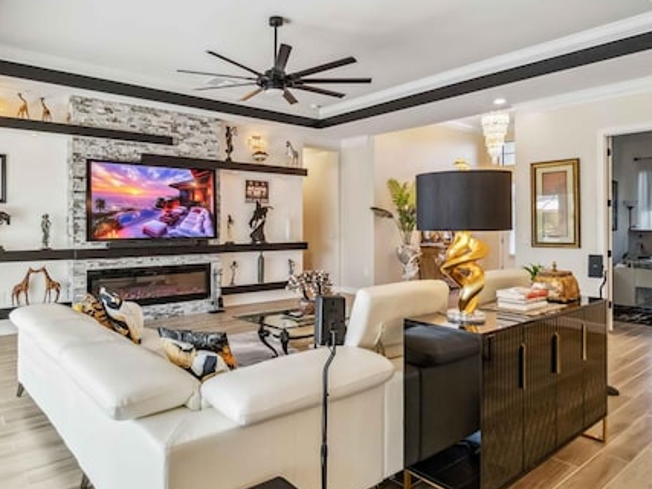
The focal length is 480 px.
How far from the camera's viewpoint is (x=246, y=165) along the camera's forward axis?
7021 millimetres

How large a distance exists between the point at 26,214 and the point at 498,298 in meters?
5.09

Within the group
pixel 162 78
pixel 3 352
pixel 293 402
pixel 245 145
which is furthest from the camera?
pixel 245 145

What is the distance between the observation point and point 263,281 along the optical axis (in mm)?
7523

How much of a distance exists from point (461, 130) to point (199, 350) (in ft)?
29.6

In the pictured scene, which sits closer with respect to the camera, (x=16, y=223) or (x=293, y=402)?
(x=293, y=402)

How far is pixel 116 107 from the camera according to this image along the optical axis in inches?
225

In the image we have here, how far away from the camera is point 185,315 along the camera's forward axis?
630cm

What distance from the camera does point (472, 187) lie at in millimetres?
2181

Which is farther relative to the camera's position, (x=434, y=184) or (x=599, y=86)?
(x=599, y=86)

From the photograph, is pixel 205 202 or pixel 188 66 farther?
pixel 205 202

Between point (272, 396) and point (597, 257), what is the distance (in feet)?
17.7

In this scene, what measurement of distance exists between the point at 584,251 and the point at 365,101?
3.47m

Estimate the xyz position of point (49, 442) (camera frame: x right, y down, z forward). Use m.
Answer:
(-1.63, 1.16, 2.70)

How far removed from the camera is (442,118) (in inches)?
277

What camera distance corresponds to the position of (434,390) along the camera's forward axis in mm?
2340

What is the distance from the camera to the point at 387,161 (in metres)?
8.55

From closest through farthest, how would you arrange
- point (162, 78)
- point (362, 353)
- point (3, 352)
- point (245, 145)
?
point (362, 353) → point (3, 352) → point (162, 78) → point (245, 145)

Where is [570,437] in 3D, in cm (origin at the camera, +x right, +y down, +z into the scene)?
(131, 104, 272)

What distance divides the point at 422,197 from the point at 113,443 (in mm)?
1708

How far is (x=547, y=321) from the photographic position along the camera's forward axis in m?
2.48

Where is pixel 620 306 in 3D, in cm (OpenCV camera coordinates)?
(440, 92, 757)

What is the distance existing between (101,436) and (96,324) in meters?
0.82
